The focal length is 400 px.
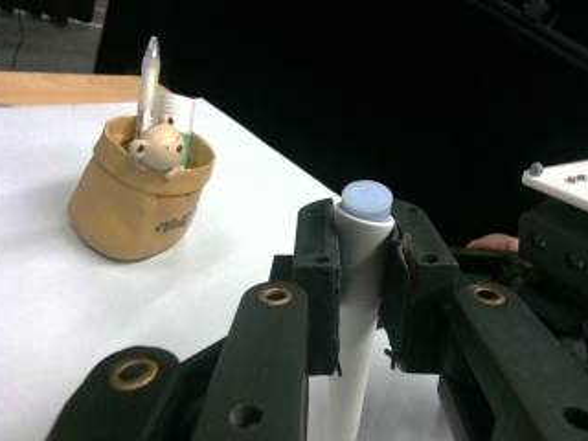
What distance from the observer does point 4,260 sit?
0.243m

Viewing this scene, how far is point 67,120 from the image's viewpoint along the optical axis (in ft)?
1.274

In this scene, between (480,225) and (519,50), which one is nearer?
(519,50)

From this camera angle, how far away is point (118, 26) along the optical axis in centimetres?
133.6

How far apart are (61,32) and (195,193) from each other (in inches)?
89.74

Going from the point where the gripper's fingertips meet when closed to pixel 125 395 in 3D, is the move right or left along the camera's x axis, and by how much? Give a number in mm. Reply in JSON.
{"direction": "left", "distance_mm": 39}

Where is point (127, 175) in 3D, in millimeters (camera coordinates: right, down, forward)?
(-101, -27, 248)

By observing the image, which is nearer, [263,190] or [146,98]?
[146,98]

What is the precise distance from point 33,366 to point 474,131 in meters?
1.027

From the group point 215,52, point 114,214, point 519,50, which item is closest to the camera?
point 114,214

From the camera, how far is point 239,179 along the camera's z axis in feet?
1.458

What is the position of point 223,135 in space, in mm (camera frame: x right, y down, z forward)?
(-90, -110, 517)

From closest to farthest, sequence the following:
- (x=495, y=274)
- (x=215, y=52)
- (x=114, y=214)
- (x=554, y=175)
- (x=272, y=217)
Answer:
(x=554, y=175)
(x=495, y=274)
(x=114, y=214)
(x=272, y=217)
(x=215, y=52)

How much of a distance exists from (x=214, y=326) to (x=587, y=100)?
0.995 meters

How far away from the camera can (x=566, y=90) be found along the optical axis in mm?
877

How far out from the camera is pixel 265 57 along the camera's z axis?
1210mm

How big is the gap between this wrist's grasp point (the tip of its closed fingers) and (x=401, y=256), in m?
0.028

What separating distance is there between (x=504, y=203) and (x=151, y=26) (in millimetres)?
1192

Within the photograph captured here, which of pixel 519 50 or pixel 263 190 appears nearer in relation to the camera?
pixel 263 190

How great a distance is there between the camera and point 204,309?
0.278m

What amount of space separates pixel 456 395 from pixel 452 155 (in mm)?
1051

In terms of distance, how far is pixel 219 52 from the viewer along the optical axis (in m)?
1.282

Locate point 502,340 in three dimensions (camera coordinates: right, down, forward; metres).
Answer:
(0.031, 0.018, 0.058)

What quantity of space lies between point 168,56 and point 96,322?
4.398 feet

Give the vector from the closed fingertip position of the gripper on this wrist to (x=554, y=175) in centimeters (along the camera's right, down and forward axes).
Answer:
(11.0, -2.9, 7.5)

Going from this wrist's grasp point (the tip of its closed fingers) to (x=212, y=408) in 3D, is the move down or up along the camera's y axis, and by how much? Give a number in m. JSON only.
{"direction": "down", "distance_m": 0.016}

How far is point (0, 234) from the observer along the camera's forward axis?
25.6 cm
